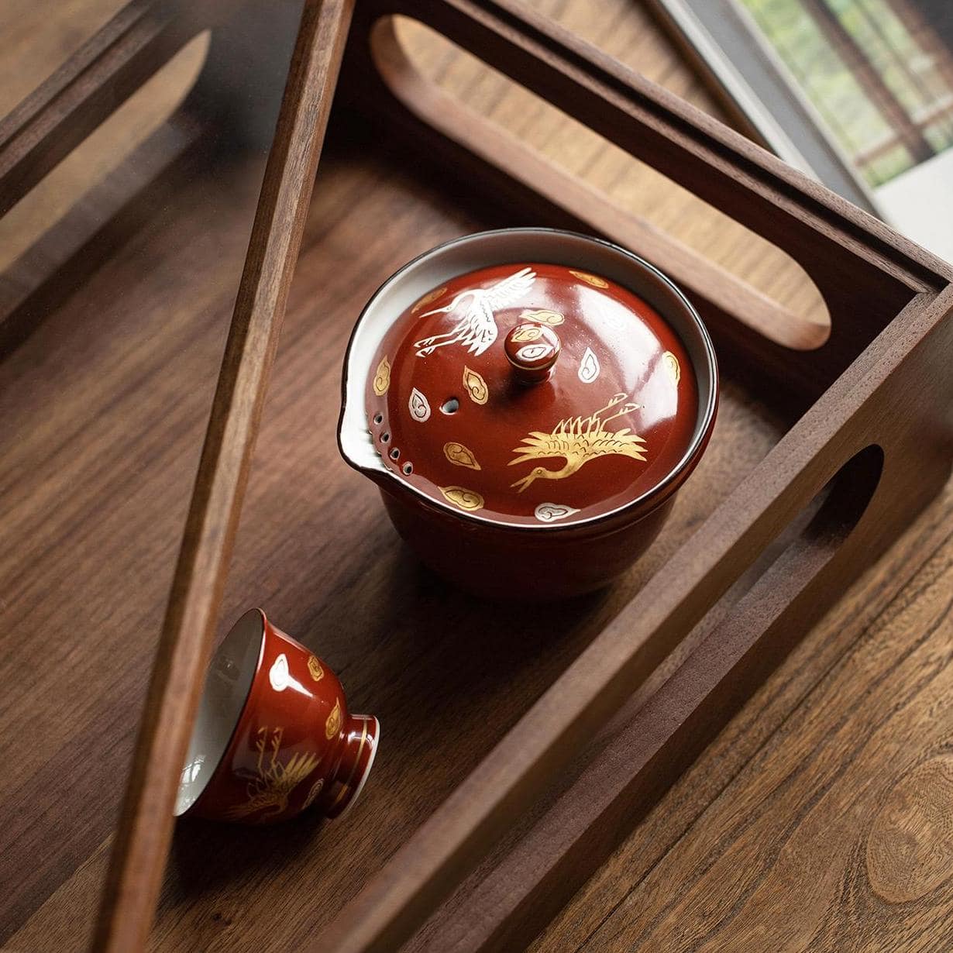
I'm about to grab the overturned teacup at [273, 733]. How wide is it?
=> approximately 57 mm
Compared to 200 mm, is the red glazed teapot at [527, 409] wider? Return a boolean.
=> false
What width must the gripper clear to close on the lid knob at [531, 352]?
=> approximately 14 mm
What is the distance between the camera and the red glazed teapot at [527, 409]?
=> approximately 470 mm
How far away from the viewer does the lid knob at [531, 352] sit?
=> approximately 460 mm
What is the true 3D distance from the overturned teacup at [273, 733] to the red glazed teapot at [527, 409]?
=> approximately 108 mm
